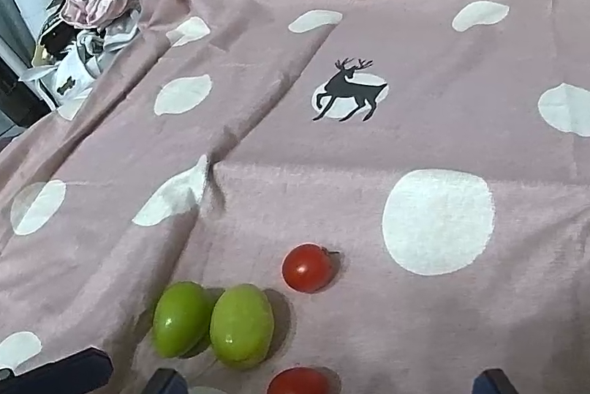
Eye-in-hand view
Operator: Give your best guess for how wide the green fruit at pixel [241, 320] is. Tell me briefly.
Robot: Something like 3.5 cm.
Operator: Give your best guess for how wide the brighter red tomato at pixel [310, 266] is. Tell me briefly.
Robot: Something like 3.0 cm.
